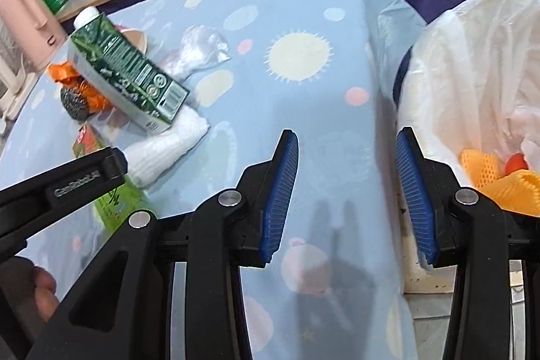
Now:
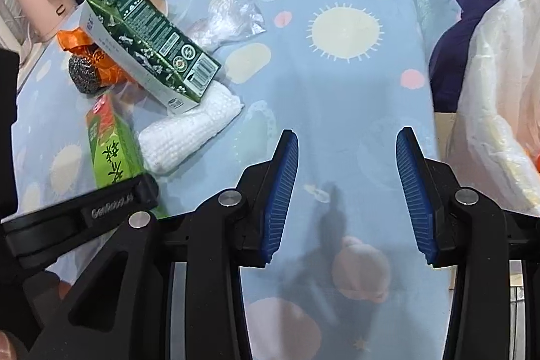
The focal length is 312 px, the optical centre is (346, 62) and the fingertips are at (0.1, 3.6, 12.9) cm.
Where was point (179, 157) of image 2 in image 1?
[156, 172]
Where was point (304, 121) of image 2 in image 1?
[261, 138]
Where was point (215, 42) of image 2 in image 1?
[187, 70]
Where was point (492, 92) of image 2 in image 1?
[424, 106]
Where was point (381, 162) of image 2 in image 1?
[324, 173]
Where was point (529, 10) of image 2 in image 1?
[472, 23]
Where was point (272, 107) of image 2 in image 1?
[233, 126]
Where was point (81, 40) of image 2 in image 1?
[70, 72]
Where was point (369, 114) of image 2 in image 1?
[317, 129]
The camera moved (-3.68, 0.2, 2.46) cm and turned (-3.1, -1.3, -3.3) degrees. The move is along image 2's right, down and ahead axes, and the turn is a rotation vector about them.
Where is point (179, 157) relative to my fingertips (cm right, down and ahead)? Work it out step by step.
Match in image 1: (156, 172)
Lens distortion: too large to triangulate
Estimated depth ~ 19.1 cm
Right of the camera ~ -11.9 cm
Down from the camera ~ 6.8 cm
Offset = (right, down, depth) - fingertips = (-11.9, 6.8, 19.1) - (0.1, 3.6, 12.9) = (-12.0, 3.2, 6.2) cm
Is that point where the fingertips would close? no
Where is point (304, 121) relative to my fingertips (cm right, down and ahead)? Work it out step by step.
Match in image 1: (261, 138)
Lens distortion: too large to triangulate
Estimated depth ~ 21.8 cm
Right of the camera ~ -3.1 cm
Down from the camera ~ 4.2 cm
Offset = (right, down, depth) - fingertips = (-3.1, 4.2, 21.8) - (0.1, 3.6, 12.9) = (-3.2, 0.6, 8.9) cm
Is that point where the fingertips would close? no
